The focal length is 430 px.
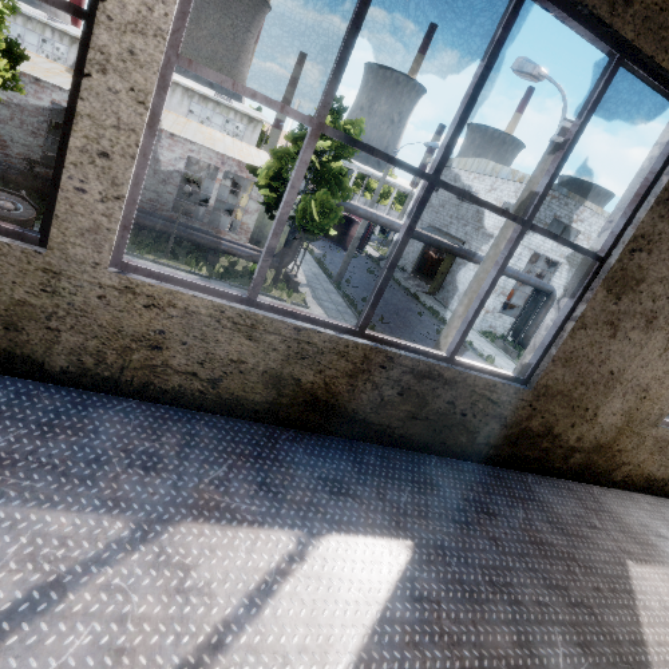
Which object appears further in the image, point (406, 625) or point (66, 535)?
point (406, 625)

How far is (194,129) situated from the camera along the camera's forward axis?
23651 millimetres

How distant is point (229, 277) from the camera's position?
65.7 feet

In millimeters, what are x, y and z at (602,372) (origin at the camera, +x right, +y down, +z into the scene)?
(2608, 353, 4322)

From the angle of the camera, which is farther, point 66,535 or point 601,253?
point 601,253

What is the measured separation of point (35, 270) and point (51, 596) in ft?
5.79

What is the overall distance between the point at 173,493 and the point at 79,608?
2.47 ft

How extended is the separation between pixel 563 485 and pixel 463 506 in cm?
183

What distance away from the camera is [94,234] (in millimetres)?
2525

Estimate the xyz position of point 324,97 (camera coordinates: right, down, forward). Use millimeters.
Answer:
(-67, -1486, 2577)

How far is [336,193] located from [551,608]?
17.8 m

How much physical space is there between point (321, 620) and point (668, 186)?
402cm

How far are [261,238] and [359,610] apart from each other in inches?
1047

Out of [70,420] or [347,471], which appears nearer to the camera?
[70,420]

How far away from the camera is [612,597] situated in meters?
3.47

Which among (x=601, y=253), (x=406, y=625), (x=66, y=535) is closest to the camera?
(x=66, y=535)

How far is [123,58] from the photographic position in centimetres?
216

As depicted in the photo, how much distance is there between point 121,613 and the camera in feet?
6.21

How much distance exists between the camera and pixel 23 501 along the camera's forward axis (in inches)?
83.5

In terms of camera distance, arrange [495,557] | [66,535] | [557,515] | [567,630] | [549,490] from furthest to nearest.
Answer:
1. [549,490]
2. [557,515]
3. [495,557]
4. [567,630]
5. [66,535]

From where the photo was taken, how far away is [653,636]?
3276 millimetres

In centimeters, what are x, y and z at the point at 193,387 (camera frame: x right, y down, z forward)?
(-106, 38, 319)

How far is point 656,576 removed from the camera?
4003mm
